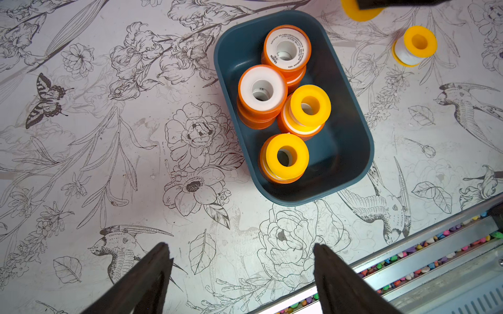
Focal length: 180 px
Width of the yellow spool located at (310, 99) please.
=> I'd say 0.059 metres.
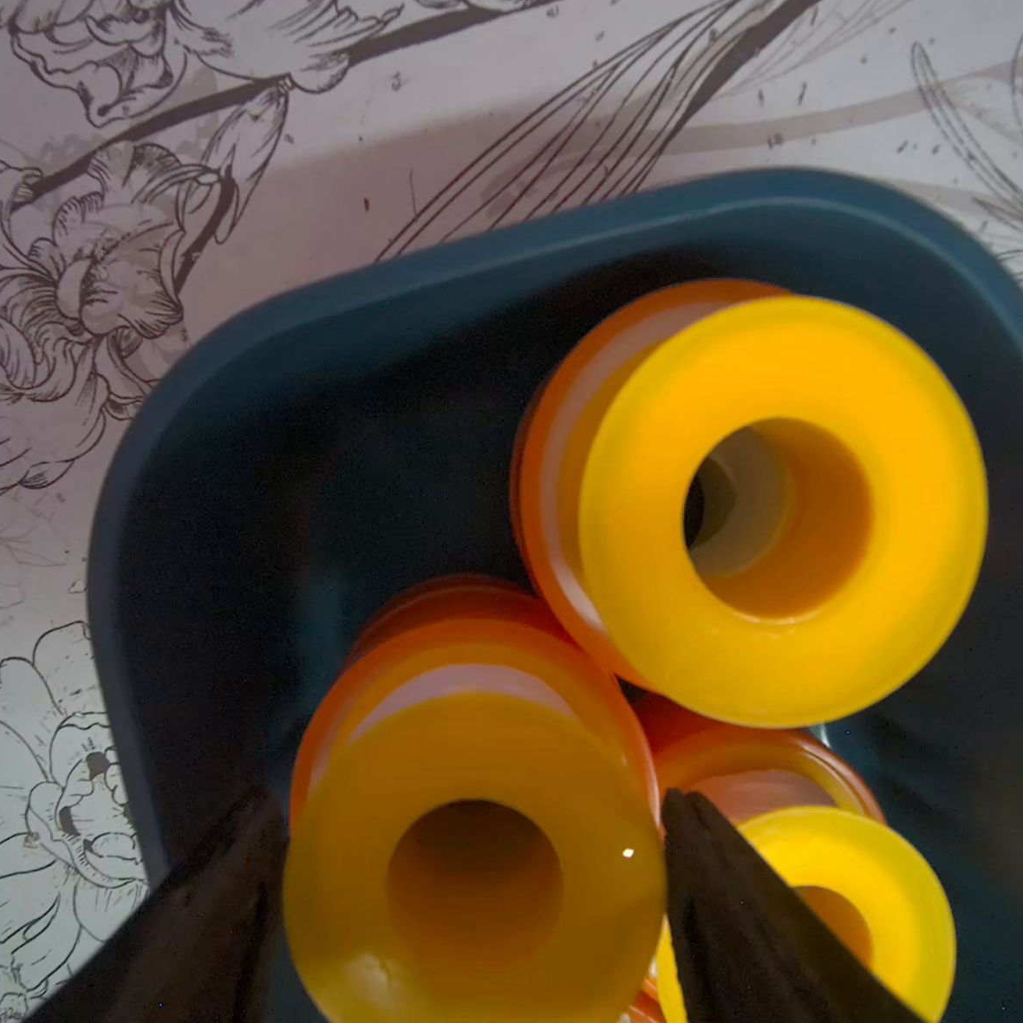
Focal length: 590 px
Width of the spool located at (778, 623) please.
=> I'd say 0.060 metres.
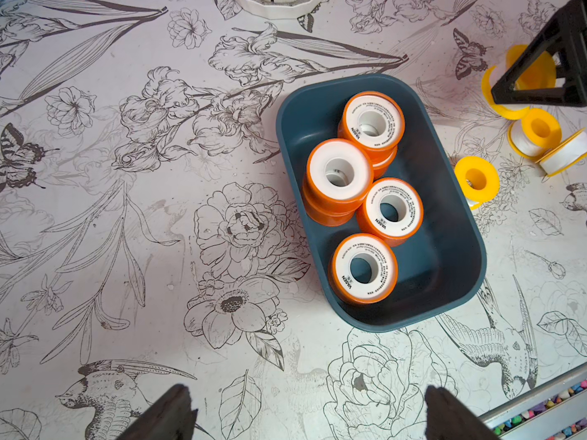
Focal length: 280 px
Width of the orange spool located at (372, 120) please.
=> I'd say 0.070 metres.
